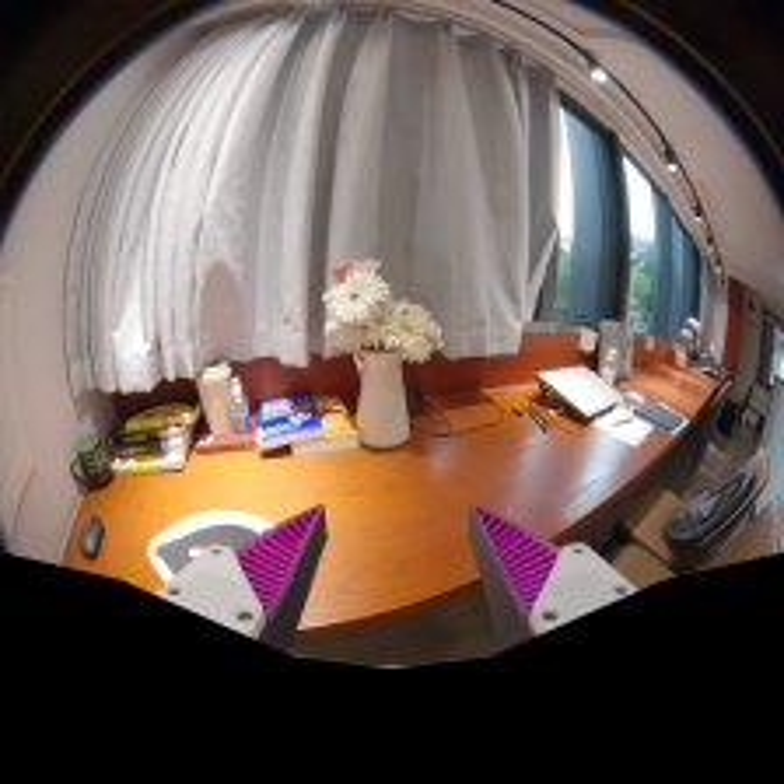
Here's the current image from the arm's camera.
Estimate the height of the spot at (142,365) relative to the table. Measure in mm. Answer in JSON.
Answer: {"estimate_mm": 242}
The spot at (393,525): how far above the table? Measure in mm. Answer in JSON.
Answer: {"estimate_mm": 0}
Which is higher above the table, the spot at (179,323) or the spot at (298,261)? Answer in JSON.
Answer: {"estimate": "spot at (298,261)"}
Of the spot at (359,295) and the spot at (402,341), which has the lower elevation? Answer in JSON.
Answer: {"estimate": "spot at (402,341)"}
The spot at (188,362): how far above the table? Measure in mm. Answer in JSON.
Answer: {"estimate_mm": 219}
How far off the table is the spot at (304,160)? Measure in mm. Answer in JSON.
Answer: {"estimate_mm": 624}
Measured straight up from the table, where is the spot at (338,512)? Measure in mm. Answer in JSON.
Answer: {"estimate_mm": 0}
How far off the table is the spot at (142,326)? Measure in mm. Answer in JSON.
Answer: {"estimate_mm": 314}
